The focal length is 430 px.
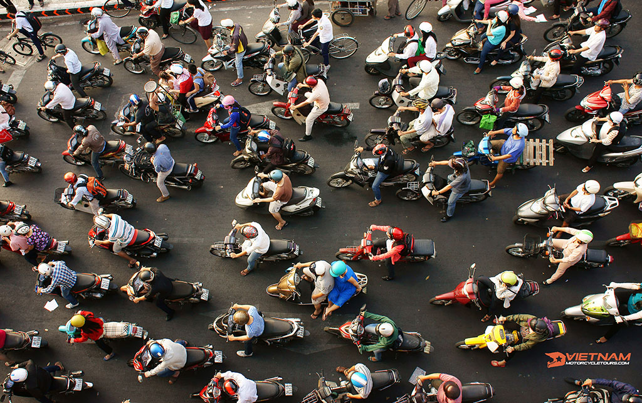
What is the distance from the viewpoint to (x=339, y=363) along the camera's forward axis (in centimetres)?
900

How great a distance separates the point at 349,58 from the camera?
14594 millimetres

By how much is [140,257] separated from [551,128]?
1178 cm

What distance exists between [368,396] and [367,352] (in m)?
0.86

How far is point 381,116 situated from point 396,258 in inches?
212

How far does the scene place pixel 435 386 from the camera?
7.90 metres

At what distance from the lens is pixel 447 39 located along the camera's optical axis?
14.9 m

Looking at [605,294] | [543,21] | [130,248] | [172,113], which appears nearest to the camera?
[605,294]

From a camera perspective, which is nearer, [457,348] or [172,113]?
[457,348]

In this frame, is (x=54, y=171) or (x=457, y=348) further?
(x=54, y=171)

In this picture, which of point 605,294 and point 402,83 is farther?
point 402,83

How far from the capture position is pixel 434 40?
1229cm

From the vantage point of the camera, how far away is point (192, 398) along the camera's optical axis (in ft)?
28.5

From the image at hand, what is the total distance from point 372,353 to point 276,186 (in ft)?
13.9

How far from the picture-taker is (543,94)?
1290 centimetres

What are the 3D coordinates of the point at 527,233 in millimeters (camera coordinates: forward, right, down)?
(10453, 5069, 777)

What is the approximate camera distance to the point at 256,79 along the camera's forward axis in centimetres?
1341

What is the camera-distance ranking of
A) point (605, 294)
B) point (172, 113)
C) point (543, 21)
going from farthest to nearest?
1. point (543, 21)
2. point (172, 113)
3. point (605, 294)

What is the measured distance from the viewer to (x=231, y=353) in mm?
9195

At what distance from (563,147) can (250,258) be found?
887cm

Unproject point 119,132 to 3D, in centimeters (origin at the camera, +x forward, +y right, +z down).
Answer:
(1253, -593, -202)

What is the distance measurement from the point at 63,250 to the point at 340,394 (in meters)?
7.41

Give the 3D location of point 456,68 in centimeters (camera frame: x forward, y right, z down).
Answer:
(1402, 447, -438)
